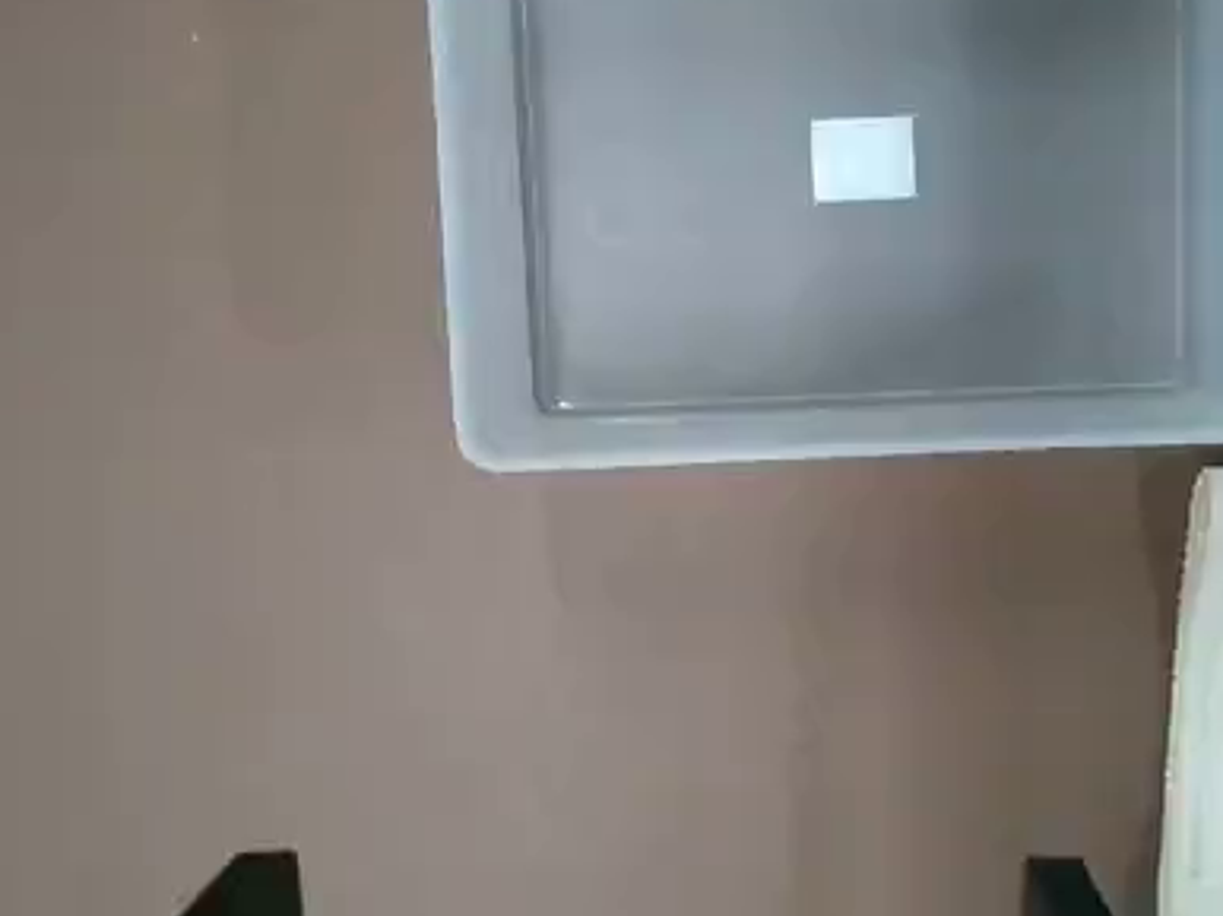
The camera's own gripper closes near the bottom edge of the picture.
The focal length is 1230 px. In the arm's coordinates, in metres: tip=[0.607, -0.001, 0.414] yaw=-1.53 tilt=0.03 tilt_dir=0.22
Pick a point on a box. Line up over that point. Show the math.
Box: pixel (480, 144)
Spot straight below the gripper: (736, 494)
Error right in the picture ≈ -0.100 m
Error up in the picture ≈ 0.150 m
Picture right, in the arm's axes = (cos(yaw), sin(yaw)) = (cos(-1.53), sin(-1.53)) = (0.041, -0.999)
Picture up, in the arm's axes = (-sin(yaw), cos(yaw)) = (0.999, 0.041)
Move = error right × picture right + error up × picture up = -0.100 × (0.041, -0.999) + 0.150 × (0.999, 0.041) = (0.146, 0.106) m
New position = tip + move = (0.607, -0.001) + (0.146, 0.106) = (0.753, 0.105) m
Distance to move = √(0.146² + 0.106²) = 0.180 m
Lined up to begin with (within 0.02 m)? 0.180 ≥ 0.02, so no
